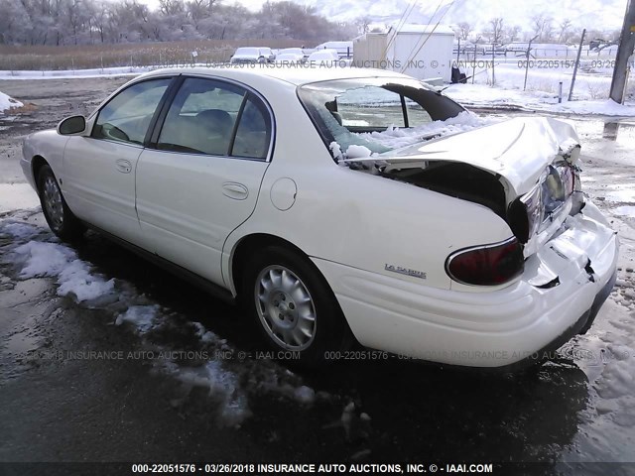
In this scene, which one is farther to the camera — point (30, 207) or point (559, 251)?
point (30, 207)

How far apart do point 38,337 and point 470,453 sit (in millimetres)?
2657

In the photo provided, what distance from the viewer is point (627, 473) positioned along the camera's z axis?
2.13 m

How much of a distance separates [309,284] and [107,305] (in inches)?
69.6

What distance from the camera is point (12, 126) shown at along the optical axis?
12.0m

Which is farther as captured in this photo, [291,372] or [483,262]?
[291,372]

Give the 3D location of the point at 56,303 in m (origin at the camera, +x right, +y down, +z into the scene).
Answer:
(-1.86, 0.47, 3.61)

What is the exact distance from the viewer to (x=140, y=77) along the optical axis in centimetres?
380

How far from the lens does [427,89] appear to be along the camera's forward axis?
3.71 m

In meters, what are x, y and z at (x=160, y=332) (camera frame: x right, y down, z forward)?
(-1.00, 0.60, 3.24)

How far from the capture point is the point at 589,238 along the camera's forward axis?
2.84 metres

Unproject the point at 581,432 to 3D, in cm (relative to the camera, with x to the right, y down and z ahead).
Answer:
(123, 91, 237)

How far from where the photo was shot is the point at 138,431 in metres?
2.40

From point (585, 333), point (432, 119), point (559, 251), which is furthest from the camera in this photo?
point (432, 119)

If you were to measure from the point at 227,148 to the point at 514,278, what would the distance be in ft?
5.61

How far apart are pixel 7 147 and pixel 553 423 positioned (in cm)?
1007

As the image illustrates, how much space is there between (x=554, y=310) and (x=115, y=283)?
307 cm

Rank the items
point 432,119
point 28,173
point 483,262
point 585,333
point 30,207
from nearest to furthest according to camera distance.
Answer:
1. point 483,262
2. point 585,333
3. point 432,119
4. point 28,173
5. point 30,207

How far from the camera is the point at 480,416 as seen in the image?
8.14 feet

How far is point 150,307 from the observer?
353cm

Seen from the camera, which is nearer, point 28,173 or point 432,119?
point 432,119

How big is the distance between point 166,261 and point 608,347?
286 centimetres

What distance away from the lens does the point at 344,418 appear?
2465 millimetres
